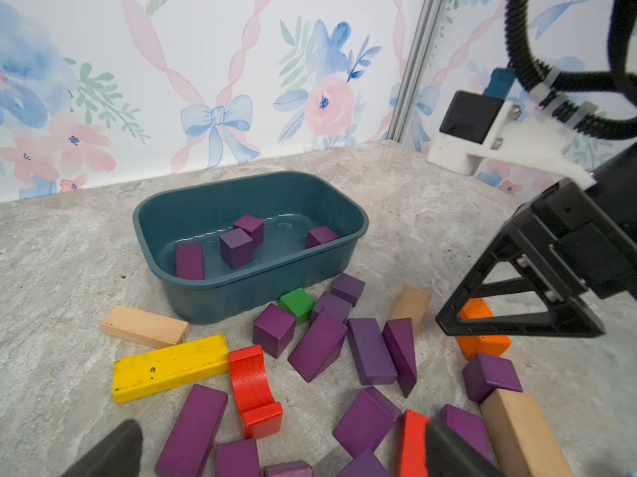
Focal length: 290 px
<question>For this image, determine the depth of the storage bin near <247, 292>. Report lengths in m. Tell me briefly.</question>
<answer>0.275 m.</answer>
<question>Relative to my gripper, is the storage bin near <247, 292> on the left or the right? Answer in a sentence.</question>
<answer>Pretty sure it's left.</answer>
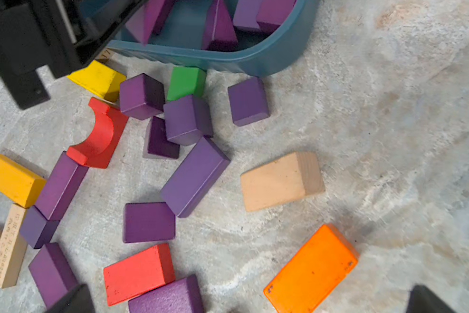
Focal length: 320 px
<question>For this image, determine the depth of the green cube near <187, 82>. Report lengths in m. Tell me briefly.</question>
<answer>0.296 m.</answer>
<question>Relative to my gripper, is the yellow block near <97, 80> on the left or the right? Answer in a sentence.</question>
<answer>Pretty sure it's left.</answer>
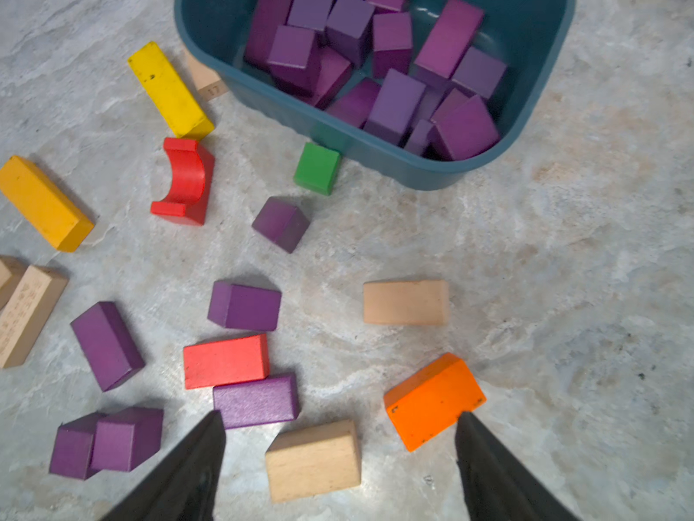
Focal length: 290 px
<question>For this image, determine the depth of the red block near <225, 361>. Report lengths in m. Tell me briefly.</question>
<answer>0.221 m.</answer>
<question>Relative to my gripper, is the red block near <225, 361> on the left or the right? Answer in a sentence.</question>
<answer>Pretty sure it's left.</answer>
